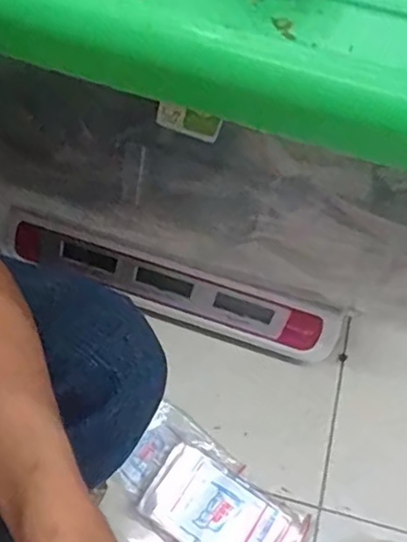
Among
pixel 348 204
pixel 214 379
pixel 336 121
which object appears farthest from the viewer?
pixel 214 379

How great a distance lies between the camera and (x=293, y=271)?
459mm

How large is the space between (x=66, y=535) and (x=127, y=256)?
334 millimetres

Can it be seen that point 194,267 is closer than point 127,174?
No

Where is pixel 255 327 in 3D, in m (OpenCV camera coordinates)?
(0.047, 0.053, 0.564)

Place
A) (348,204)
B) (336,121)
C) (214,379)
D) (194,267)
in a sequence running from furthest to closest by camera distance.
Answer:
1. (214,379)
2. (194,267)
3. (348,204)
4. (336,121)

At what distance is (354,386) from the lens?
0.61 metres

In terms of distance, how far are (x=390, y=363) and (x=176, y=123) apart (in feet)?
1.27

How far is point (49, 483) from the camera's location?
243 mm

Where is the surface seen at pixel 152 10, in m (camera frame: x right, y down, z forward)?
(-0.024, -0.116, 0.276)

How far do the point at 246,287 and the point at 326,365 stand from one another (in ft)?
0.47

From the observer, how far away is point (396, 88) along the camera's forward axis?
27.1 cm

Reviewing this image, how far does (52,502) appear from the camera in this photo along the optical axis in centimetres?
23.7

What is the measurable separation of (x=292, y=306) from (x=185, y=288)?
3.84 inches

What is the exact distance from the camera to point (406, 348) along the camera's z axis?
2.019ft

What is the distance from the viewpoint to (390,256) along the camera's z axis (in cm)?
40.5

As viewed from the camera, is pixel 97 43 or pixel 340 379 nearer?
pixel 97 43

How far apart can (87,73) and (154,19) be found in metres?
0.04

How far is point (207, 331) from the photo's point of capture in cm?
58.8

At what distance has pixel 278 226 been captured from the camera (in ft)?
1.31

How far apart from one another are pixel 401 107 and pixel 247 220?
5.94 inches

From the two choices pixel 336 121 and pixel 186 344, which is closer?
pixel 336 121

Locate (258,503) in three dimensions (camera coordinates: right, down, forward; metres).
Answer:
(0.048, 0.207, 0.523)
